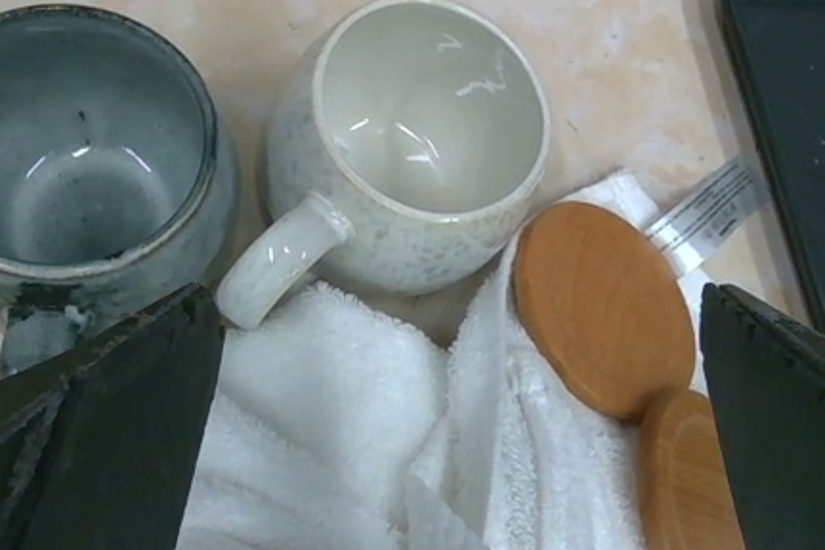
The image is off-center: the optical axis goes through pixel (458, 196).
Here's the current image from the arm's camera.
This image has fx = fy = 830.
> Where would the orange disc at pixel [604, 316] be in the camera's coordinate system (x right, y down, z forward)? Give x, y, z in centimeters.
(5.6, 4.5, 31.4)
